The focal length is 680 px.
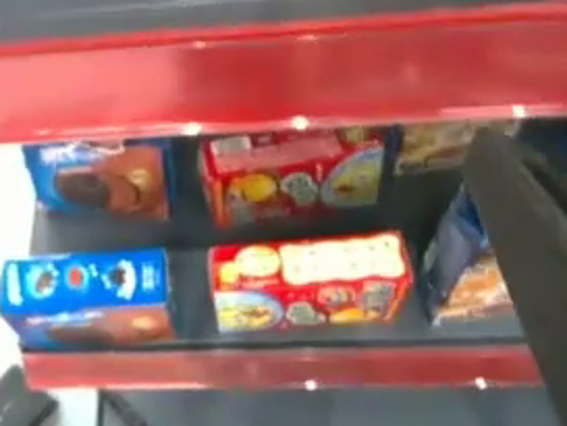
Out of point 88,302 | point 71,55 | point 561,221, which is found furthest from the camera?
point 88,302

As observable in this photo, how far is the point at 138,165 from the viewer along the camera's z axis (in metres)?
0.552

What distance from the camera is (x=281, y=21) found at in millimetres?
225

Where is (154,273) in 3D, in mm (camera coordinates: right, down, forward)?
(-96, 45, 505)

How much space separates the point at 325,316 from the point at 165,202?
16.6 cm

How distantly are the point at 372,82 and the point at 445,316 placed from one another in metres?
0.380

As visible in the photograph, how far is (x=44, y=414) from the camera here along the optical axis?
0.945m

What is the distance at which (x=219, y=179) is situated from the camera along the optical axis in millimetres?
564

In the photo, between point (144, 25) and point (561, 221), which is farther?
point (144, 25)

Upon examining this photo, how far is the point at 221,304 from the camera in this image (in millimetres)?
528

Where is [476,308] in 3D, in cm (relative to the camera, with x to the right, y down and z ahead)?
(14.6, 7.3, 57.2)

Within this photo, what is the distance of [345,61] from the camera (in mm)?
232

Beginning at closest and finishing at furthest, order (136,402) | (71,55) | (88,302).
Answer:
1. (71,55)
2. (88,302)
3. (136,402)

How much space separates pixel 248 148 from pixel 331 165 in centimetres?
7.0

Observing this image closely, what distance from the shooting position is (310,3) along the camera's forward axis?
0.223 m

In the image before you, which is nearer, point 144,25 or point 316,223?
point 144,25

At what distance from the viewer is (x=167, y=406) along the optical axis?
36.97 inches

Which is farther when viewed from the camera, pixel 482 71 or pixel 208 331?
pixel 208 331

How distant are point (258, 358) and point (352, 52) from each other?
0.385 m

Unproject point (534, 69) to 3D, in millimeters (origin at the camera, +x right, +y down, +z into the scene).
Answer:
(81, -48, 243)

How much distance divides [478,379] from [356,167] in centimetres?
20.5

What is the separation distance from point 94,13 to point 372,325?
41.6 centimetres

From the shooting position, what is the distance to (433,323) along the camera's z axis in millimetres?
583
